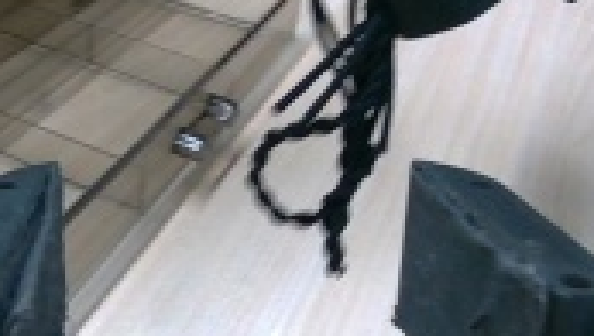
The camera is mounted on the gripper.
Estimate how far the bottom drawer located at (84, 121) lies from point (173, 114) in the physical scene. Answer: around 0.057 meters
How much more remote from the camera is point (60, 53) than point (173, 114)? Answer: around 0.076 meters
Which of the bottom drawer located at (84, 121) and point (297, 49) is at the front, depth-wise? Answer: the bottom drawer located at (84, 121)
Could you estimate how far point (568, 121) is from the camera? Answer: around 0.329 meters
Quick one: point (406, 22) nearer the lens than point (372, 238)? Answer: yes
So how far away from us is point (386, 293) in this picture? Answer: around 0.231 meters
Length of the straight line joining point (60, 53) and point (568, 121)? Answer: around 0.216 meters
